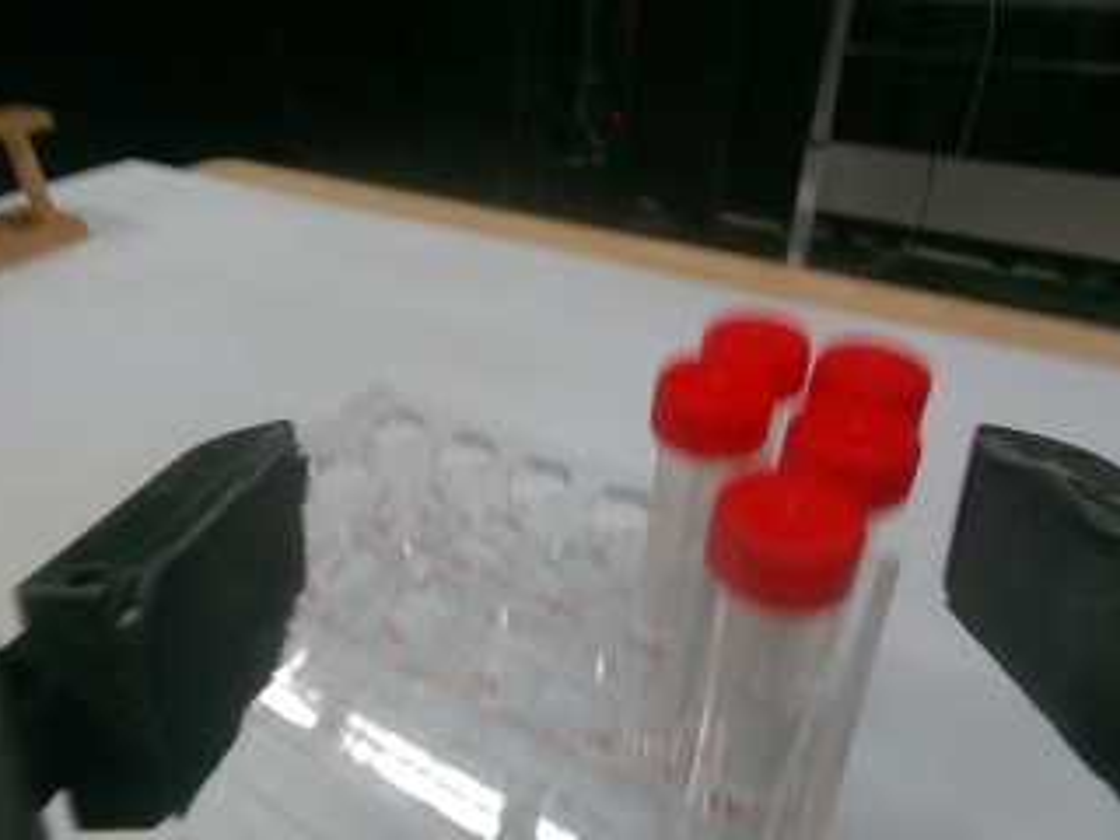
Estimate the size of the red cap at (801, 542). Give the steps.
Physical size ≈ 2.1 cm
Endpoints: (708, 542), (862, 542)
Apparent size = 862 - 708 = 154 px
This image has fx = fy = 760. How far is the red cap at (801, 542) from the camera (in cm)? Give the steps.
Distance from the camera = focal length · physical size / apparent size = 760 · 2.1 / 154 = 10.4 cm
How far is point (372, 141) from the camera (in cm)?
165.6
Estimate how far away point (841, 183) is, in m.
1.652
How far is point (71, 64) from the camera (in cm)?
126.6
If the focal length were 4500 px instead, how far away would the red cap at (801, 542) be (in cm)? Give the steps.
Distance from the camera = focal length · physical size / apparent size = 4500 · 2.1 / 154 = 61.4 cm
